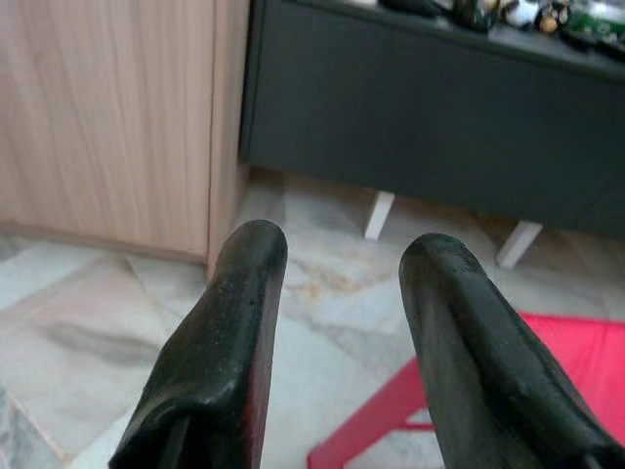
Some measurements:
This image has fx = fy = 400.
Question: Range to the spot at pixel x=146, y=224? Report lengths in cm. Reply in plain English.
Answer: Close to 73.1 cm.

Question: What's the z-distance of the spot at pixel x=413, y=247 from the camera? Report lengths in cm. Reply in plain English.
Answer: Estimated at 10.4 cm.

Question: I'd like the distance from the camera to the spot at pixel x=178, y=67. Report lengths in cm. Reply in plain English.
Answer: About 54.1 cm from the camera.

Question: Which one is more distant from the lens: the spot at pixel x=118, y=349 or the spot at pixel x=211, y=37? Reply in plain English.
Answer: The spot at pixel x=118, y=349, it's more distant.

